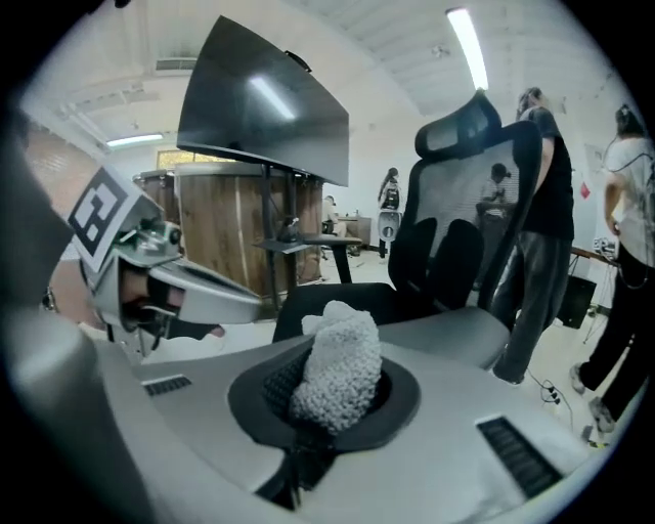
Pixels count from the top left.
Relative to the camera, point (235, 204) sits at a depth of 89.7 centimeters.
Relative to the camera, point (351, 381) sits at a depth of 6.5 centimeters.
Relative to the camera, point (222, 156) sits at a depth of 49.8 centimeters.
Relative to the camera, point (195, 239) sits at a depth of 78.6 centimeters.
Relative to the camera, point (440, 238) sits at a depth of 38.2 centimeters.
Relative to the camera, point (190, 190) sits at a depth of 70.3 centimeters.
